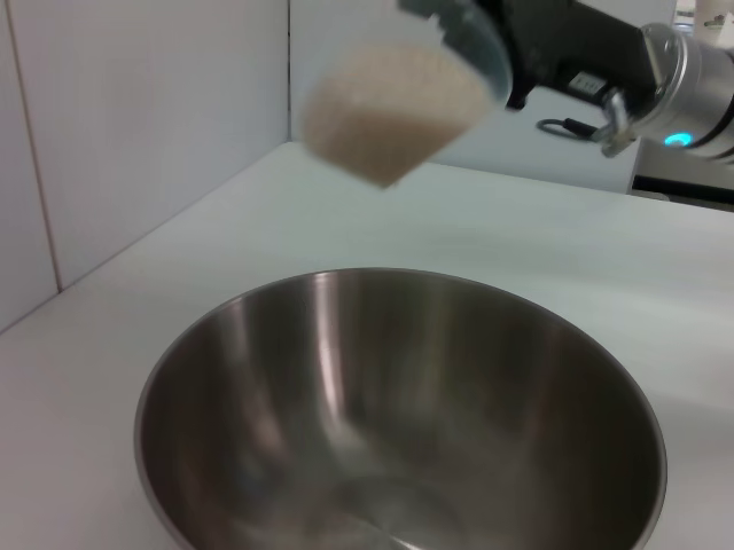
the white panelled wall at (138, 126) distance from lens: 57.3 cm
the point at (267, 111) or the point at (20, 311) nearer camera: the point at (20, 311)
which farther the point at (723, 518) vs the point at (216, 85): the point at (216, 85)
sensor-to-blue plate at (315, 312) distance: no blue plate in view
